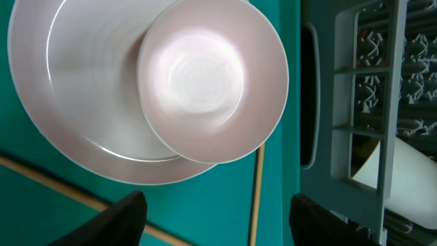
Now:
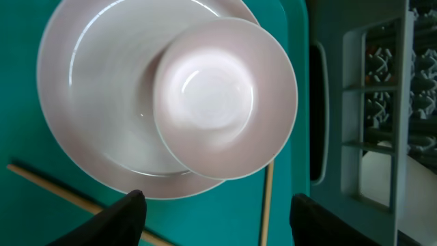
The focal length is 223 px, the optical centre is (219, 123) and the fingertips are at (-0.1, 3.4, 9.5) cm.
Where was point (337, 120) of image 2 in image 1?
[328, 104]
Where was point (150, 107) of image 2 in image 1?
[136, 95]
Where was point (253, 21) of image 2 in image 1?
out of view
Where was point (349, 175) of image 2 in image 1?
[339, 158]
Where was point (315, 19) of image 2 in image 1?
out of view
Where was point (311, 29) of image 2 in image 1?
[303, 9]
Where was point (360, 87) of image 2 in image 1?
[351, 71]
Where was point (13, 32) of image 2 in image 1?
out of view
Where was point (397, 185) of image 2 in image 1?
[385, 167]
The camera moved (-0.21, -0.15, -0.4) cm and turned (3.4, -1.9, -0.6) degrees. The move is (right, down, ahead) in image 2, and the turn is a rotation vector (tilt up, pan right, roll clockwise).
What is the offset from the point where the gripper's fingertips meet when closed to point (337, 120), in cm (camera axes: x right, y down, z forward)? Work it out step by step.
In image 1: (328, 104)
Lens distortion: small
Corrected for the turn = (328, 104) rotated by (-3.4, 1.9, 0.6) degrees = (337, 118)
Disparity in y = 118 - 120 = -2 px, too small to triangulate
Estimated depth ≈ 21.5 cm
Right of the camera = (x - centre x) · depth / focal length = (337 - 219) · 21.5 / 223 = 11.4 cm
Down from the camera = (y - centre y) · depth / focal length = (120 - 123) · 21.5 / 223 = -0.3 cm
From the fingertips = (right, down, depth) - fingertips = (11.4, -0.3, 21.5) - (-0.1, 3.4, 9.5) = (11.5, -3.7, 12.0) cm
Would closing now pinch that exact spot? no
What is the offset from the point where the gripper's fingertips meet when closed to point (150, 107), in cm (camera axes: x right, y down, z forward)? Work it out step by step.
In image 1: (136, 95)
Lens distortion: small
Corrected for the turn = (136, 95) rotated by (-3.4, 1.9, 0.6) degrees = (145, 108)
Disparity in x = 145 - 150 = -5 px, too small to triangulate
Estimated depth ≈ 18.9 cm
Right of the camera = (x - centre x) · depth / focal length = (150 - 219) · 18.9 / 223 = -5.8 cm
Down from the camera = (y - centre y) · depth / focal length = (107 - 123) · 18.9 / 223 = -1.4 cm
From the fingertips = (right, down, depth) - fingertips = (-5.8, -1.4, 18.9) - (-0.1, 3.4, 9.5) = (-5.7, -4.8, 9.4) cm
Would closing now pinch that exact spot? no
